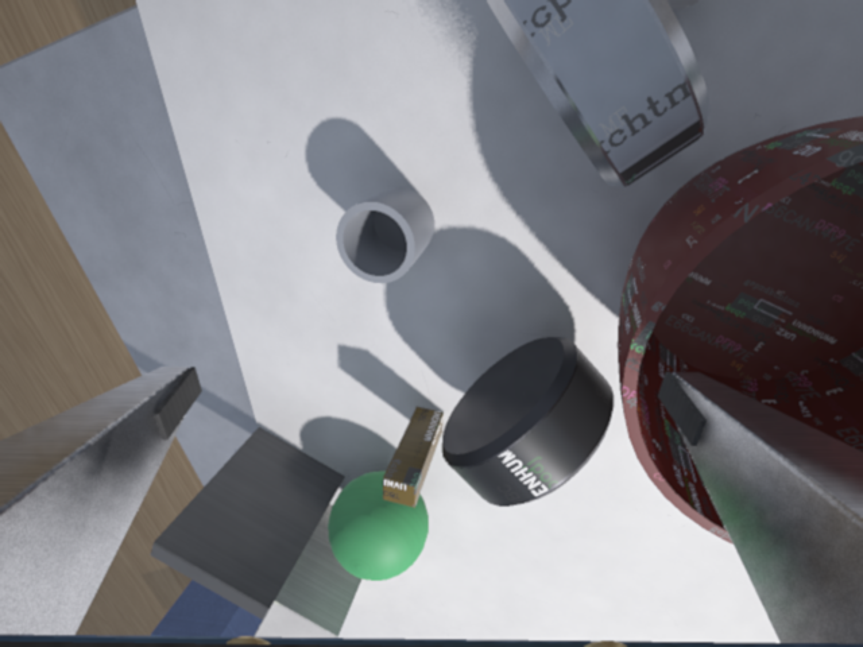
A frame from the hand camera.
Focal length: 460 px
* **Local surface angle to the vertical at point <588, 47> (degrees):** 84
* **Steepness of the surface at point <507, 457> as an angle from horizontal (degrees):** 5
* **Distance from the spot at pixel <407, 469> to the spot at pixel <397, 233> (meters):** 0.127
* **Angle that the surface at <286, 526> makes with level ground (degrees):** 90
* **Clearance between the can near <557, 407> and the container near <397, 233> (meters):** 0.074
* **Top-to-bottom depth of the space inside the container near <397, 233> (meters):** 0.038
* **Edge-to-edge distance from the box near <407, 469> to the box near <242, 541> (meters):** 0.081
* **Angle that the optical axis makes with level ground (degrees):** 60
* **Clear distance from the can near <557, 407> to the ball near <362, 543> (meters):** 0.065
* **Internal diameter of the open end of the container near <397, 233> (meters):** 0.031
